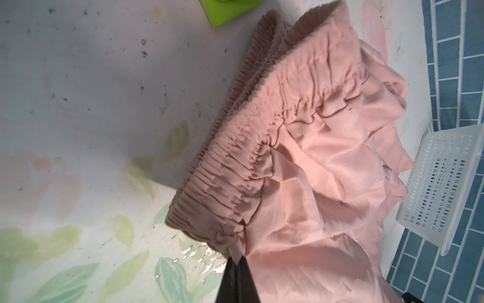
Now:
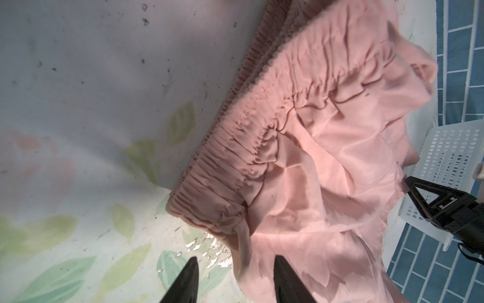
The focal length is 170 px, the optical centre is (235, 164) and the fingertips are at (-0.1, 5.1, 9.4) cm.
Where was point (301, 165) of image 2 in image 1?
[297, 178]
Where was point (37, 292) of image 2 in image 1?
[46, 295]
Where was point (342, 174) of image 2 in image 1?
[332, 181]
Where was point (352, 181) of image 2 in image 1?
[342, 188]
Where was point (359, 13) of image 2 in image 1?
[337, 39]
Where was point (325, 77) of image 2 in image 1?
[311, 94]
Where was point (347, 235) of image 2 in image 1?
[341, 240]
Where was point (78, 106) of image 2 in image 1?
[85, 130]
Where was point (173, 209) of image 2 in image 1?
[170, 223]
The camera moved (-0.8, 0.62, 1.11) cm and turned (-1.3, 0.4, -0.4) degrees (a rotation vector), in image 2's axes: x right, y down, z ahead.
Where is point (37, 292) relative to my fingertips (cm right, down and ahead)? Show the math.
Match in image 1: (46, 295)
Lens distortion: small
With the camera's turn undone = (46, 295) rotated by (1.3, -0.4, 0.4) degrees = (46, 289)
Disparity in x = 46 - 37 = 9 px, too small to triangulate
Depth by eye ~ 9.6 cm
Right of the camera ~ -11.4 cm
Down from the camera ~ 6.7 cm
From the fingertips = (right, down, depth) - fingertips = (-11.4, 6.7, 9.6) - (-0.1, 5.1, 9.4) = (-11.3, 1.6, 0.2) cm
Between the fingers? no
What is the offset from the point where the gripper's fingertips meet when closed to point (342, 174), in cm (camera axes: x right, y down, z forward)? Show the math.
Match in image 1: (332, 181)
Lens distortion: small
With the camera's turn undone = (332, 181) rotated by (1.3, -0.4, 0.4) degrees = (330, 178)
Disparity in x = 330 - 342 = -12 px
Pixels from centre = 330 - 235 = 95 px
Depth = (focal length * move right - pixels from centre * move ahead) / disparity = (170 * (-0.8) - 95 * 1.11) / (-12) = (-136 - 105.45) / (-12) = -241.45 / (-12) = 20.1 cm
Right of the camera = (x - centre x) * depth / focal length = (342 - 235) * 20.1 / 170 = 12.7 cm
Down from the camera = (y - centre y) * depth / focal length = (174 - 164) * 20.1 / 170 = 1.2 cm
From the fingertips = (right, down, depth) - fingertips = (12.7, 1.2, 20.1) - (-0.1, 5.1, 9.4) = (12.8, -3.9, 10.7) cm
Between the fingers? no
